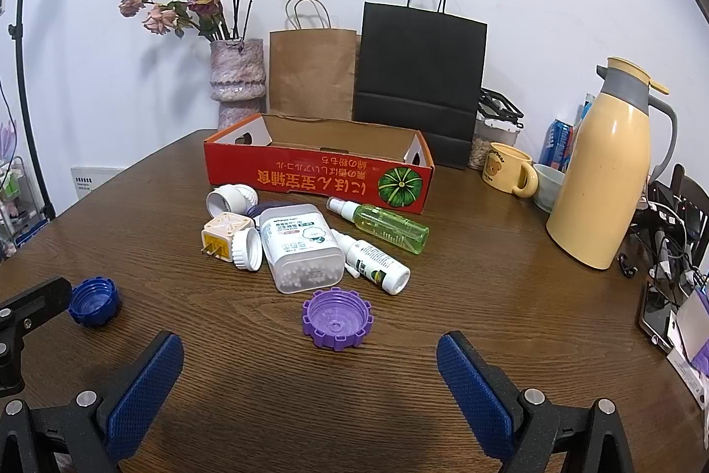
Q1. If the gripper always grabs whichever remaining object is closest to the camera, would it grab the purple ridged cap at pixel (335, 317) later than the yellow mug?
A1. no

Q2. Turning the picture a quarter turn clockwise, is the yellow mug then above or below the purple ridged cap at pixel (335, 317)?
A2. below

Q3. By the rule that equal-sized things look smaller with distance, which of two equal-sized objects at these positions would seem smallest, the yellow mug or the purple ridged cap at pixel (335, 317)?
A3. the yellow mug

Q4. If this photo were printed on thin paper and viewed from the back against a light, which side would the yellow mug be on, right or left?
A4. left

